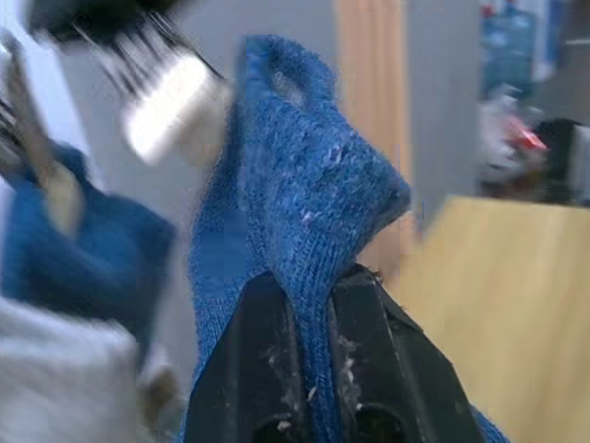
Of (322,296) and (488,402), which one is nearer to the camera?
(322,296)

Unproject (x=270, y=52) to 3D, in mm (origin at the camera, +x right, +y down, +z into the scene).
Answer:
(-6, -41, 133)

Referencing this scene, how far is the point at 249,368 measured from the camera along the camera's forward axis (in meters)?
0.069

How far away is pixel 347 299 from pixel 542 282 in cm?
35.6

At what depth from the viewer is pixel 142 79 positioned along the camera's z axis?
133 mm

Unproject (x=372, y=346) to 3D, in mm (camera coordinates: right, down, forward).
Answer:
(10, 16, 70)

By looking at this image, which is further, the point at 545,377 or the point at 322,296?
the point at 545,377

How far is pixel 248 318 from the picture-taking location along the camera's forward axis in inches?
3.03

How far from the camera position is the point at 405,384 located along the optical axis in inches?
2.59

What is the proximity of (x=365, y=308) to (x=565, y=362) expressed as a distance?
306mm

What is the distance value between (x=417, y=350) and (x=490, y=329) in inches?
12.62

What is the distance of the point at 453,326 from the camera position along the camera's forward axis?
375 millimetres

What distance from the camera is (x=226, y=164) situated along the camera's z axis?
0.118 metres

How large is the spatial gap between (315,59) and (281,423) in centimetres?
9.1

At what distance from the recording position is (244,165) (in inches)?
4.29

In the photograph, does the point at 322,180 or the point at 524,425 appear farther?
the point at 524,425

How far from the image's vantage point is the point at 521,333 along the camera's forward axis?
1.169 feet

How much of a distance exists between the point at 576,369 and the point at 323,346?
30.5 cm

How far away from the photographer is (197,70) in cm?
13.1

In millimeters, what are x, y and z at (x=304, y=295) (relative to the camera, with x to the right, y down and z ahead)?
(1, 11, 80)

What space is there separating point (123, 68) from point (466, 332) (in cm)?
30.5
